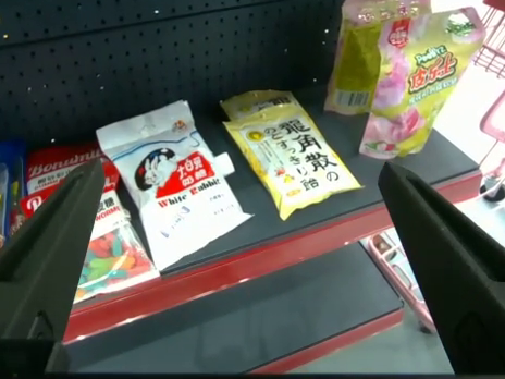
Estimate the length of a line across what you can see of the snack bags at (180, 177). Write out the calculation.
True size ≈ 14.5 cm
Edge pixels: (131, 200), (226, 156)
Size in pixels = √((226 − 131)² + (200 − 156)²) = 105 px
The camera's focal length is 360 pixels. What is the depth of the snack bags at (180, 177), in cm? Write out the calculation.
Distance = focal length × true size / size in pixels = 360 × 14.5 / 105 = 49.7 cm
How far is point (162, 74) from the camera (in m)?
0.56
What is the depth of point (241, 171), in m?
0.53
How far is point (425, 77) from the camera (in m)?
0.48
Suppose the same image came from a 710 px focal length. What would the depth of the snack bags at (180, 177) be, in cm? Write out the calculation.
Distance = focal length × true size / size in pixels = 710 × 14.5 / 105 = 98.0 cm
